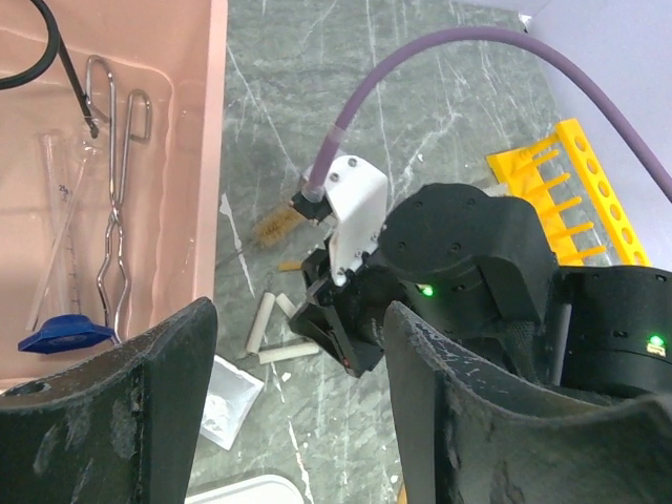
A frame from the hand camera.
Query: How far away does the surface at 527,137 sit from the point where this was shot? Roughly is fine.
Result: 69 cm.
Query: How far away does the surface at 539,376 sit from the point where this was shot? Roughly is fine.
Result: 22 cm.
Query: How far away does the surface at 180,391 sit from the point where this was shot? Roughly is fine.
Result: 11 cm.
